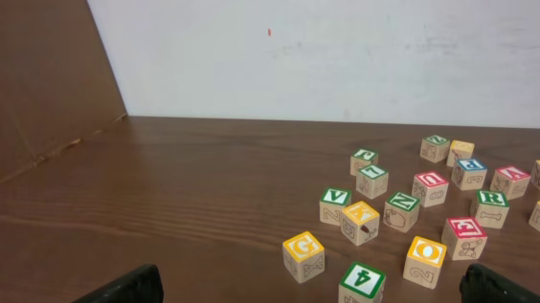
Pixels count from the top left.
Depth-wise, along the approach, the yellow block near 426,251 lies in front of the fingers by 149 mm.
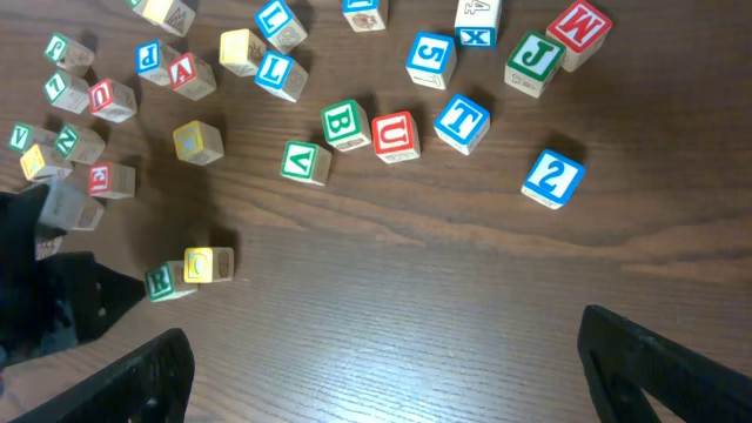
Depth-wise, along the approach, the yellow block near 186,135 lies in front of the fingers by 274 mm.
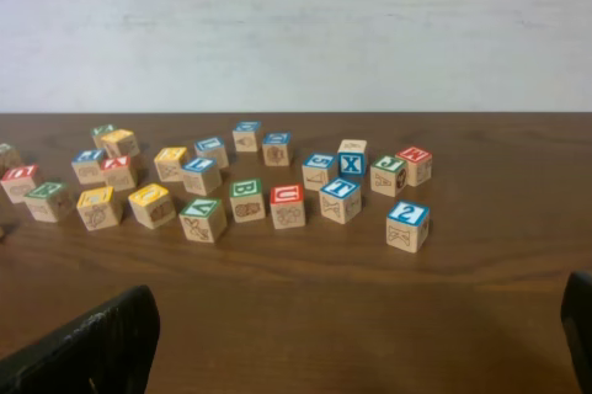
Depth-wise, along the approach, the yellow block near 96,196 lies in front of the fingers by 275 mm.
